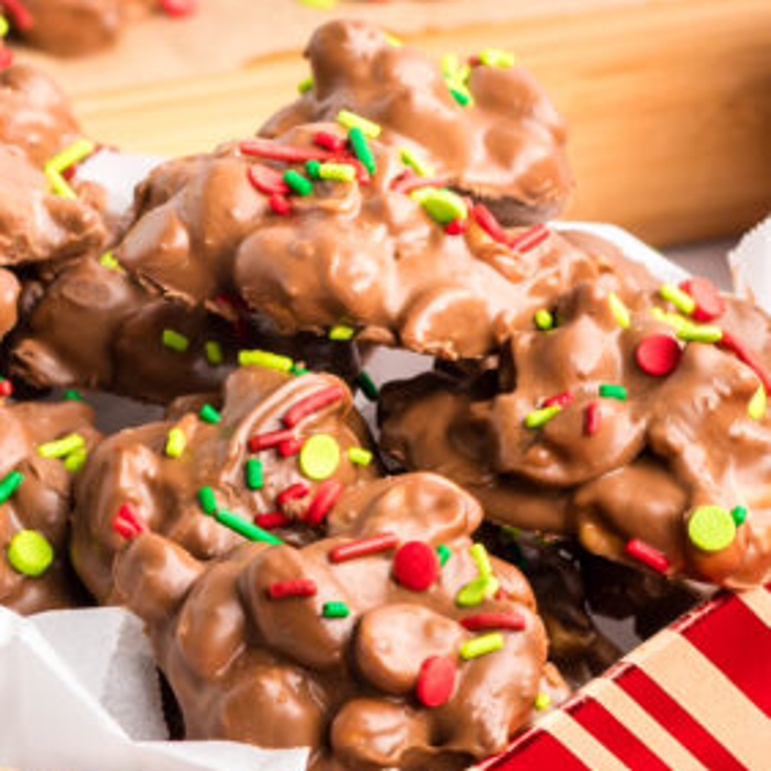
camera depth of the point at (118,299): 402 mm
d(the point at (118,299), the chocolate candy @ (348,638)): 81 mm
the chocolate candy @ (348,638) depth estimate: 342 mm
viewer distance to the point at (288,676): 344 mm
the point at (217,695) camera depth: 344 mm
